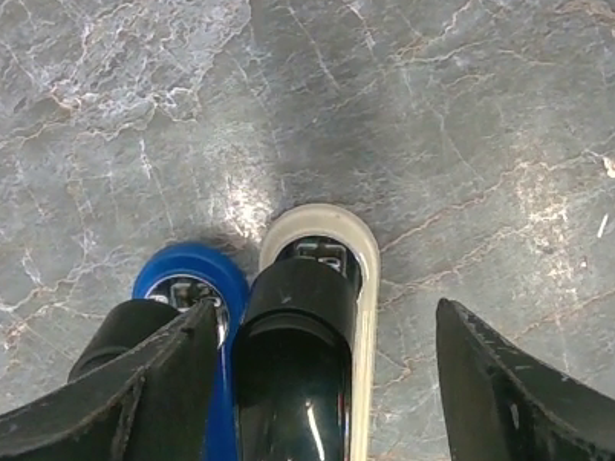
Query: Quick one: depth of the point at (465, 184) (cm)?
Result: 18.0 centimetres.
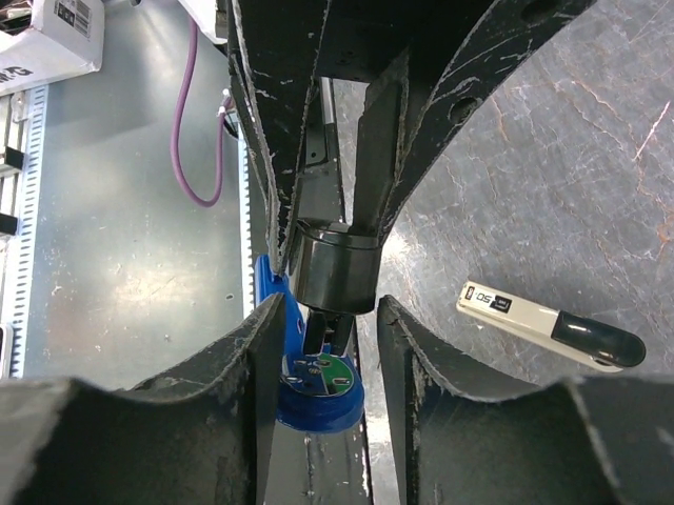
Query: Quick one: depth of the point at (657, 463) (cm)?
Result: 3.0 centimetres.
